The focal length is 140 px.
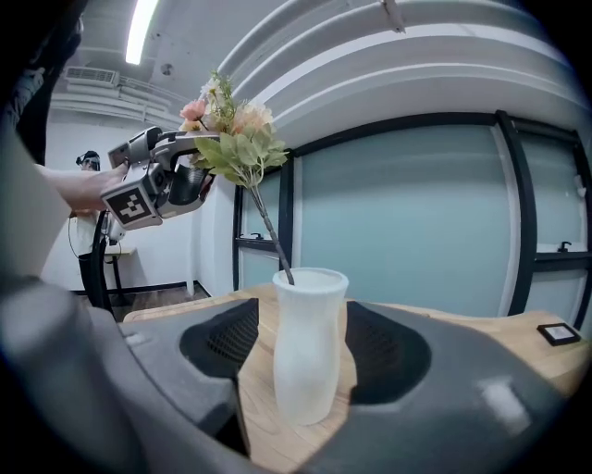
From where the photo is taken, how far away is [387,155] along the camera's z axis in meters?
0.775

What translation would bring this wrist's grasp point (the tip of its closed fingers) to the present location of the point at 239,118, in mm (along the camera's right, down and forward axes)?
(-75, -217, 51)

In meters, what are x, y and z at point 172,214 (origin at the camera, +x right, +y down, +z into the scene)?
(-0.178, -0.027, 0.160)

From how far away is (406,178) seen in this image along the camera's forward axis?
707 mm

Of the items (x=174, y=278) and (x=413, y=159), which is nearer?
(x=413, y=159)

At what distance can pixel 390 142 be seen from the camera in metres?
0.750

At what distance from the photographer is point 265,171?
1.417 metres

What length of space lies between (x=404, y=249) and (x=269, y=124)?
0.915 meters

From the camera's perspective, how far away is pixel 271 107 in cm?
89.3

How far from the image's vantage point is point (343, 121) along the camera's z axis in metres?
0.793

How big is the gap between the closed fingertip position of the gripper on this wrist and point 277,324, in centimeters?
39.7

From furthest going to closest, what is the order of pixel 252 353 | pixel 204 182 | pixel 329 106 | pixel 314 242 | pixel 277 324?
pixel 314 242 > pixel 329 106 > pixel 277 324 > pixel 252 353 > pixel 204 182

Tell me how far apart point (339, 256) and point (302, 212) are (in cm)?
49.4

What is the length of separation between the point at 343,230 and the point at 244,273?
1.405 metres

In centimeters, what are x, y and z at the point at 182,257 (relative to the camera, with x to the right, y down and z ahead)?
(-203.0, 43.2, 206.4)

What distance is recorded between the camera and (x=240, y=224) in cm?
177.2

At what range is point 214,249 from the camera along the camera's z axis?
1594 mm

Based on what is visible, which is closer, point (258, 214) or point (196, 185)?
point (196, 185)

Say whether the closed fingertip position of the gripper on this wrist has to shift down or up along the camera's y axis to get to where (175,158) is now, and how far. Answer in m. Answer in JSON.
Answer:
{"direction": "up", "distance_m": 0.162}

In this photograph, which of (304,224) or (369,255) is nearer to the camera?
(369,255)

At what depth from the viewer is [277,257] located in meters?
1.356

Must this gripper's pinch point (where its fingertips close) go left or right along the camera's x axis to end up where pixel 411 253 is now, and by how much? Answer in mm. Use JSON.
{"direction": "right", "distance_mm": 682}

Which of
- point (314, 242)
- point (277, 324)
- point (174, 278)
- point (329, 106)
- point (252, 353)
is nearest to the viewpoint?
point (252, 353)

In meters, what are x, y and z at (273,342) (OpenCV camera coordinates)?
(-0.066, 0.299, 0.327)

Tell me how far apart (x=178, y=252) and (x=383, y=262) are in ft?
9.504

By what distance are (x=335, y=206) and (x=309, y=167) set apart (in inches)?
17.96

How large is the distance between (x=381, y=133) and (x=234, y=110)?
42.25 inches
